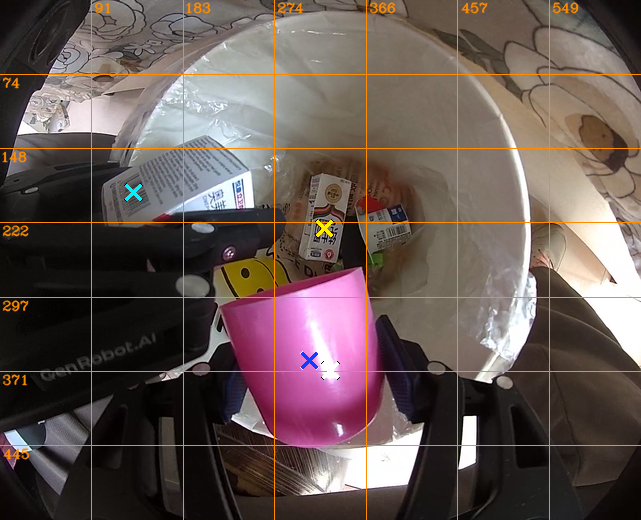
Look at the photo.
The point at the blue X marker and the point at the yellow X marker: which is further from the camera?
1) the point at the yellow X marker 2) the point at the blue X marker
1)
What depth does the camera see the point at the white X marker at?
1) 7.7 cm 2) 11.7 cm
1)
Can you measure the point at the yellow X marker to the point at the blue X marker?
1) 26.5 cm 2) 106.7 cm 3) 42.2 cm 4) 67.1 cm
1)
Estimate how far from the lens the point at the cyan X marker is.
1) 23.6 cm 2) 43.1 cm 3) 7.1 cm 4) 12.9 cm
3)
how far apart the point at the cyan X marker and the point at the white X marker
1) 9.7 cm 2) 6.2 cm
1)
